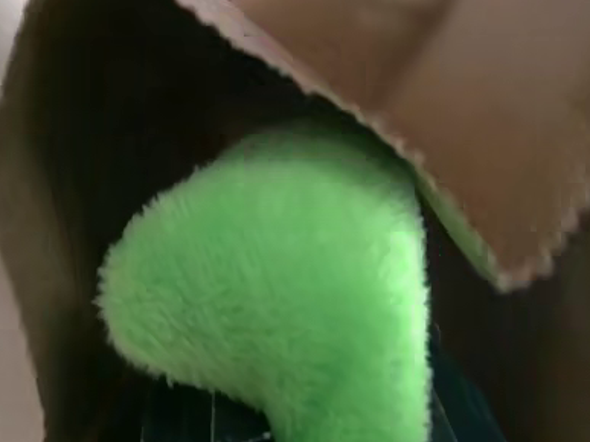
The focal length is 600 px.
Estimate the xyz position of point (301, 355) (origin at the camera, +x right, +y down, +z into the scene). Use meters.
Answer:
(0.000, 0.013, 0.057)

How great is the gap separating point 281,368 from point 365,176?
0.067 feet

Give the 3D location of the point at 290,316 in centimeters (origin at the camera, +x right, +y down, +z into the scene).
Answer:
(-0.1, 0.9, 5.7)

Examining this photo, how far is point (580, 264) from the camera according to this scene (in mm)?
96

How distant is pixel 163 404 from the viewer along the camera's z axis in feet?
0.205

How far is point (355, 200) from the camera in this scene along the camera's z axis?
0.058m

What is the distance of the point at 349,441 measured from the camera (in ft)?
0.186

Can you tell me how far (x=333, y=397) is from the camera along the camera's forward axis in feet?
0.188

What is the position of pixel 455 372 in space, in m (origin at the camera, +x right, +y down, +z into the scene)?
(0.019, 0.018, 0.073)

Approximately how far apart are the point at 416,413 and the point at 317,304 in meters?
0.014

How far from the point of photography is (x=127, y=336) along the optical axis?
6.3 cm

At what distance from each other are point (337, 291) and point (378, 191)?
0.011m

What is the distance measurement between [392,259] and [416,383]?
0.48 inches

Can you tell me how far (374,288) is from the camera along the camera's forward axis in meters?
0.056

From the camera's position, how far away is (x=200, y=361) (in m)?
0.061

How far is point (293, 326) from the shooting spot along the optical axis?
5.7cm

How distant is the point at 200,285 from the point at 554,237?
36mm
